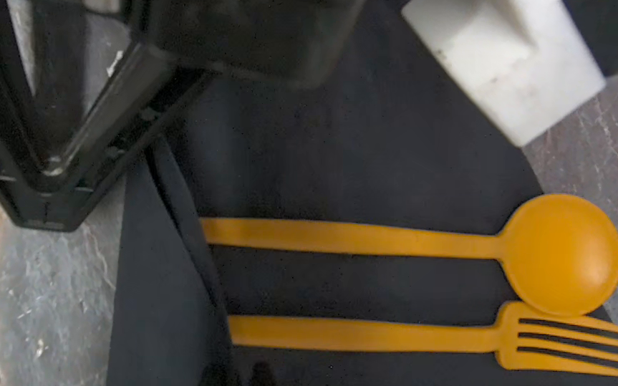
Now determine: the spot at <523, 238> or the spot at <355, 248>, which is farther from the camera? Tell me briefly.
Probably the spot at <523, 238>.
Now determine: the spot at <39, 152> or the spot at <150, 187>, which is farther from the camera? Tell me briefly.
Probably the spot at <150, 187>.
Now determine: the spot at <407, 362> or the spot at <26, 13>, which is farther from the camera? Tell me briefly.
Probably the spot at <407, 362>.
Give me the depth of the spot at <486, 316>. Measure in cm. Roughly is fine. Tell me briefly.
19 centimeters, roughly.
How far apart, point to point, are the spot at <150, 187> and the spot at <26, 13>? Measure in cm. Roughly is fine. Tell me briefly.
~6 centimeters
